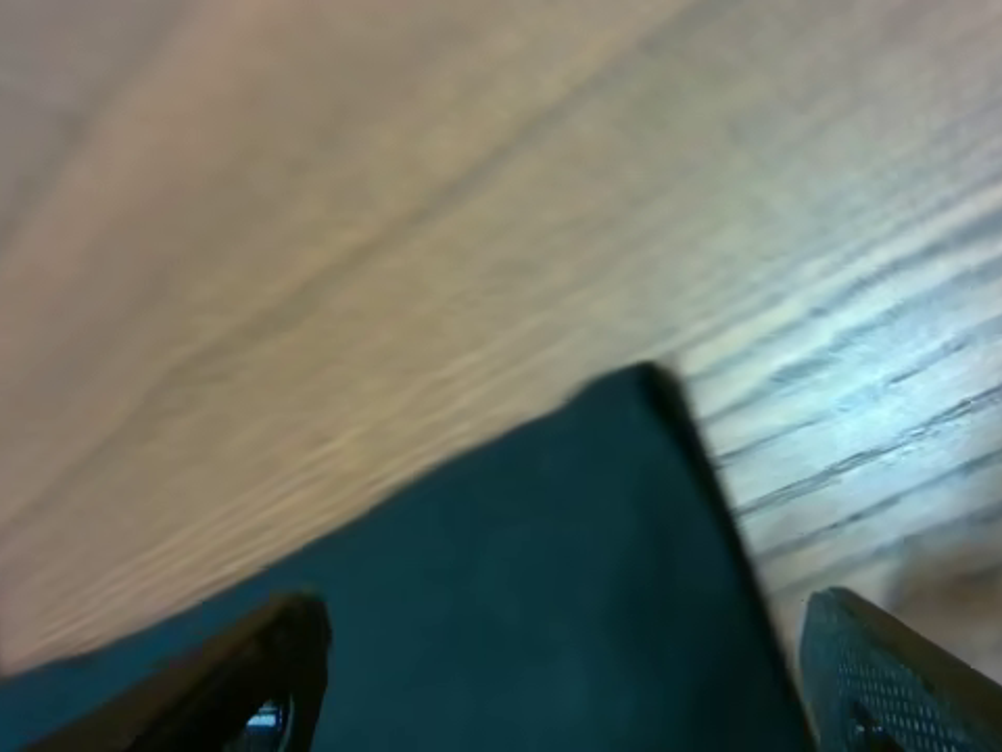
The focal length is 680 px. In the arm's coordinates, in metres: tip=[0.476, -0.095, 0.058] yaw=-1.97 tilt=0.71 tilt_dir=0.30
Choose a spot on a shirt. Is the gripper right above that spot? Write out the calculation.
Shirt: at (527, 565)
Going straight down, the gripper lands at: (713, 551)
Error right in the image ≈ -0.052 m
Error up in the image ≈ -0.008 m
Image right, in the arm's axes = (cos(yaw), sin(yaw)) = (cos(-1.97), sin(-1.97)) = (-0.389, -0.921)
Image up, in the arm's axes = (-sin(yaw), cos(yaw)) = (0.921, -0.389)
Move = error right × image right + error up × image up = -0.052 × (-0.389, -0.921) + (-0.008) × (0.921, -0.389) = (0.013, 0.051) m
New position = tip + move = (0.476, -0.095) + (0.013, 0.051) = (0.489, -0.044) m
Length of the move = √(0.013² + 0.051²) = 0.053 m
Lined up (within 0.02 m)? 0.053 ≥ 0.02, so no
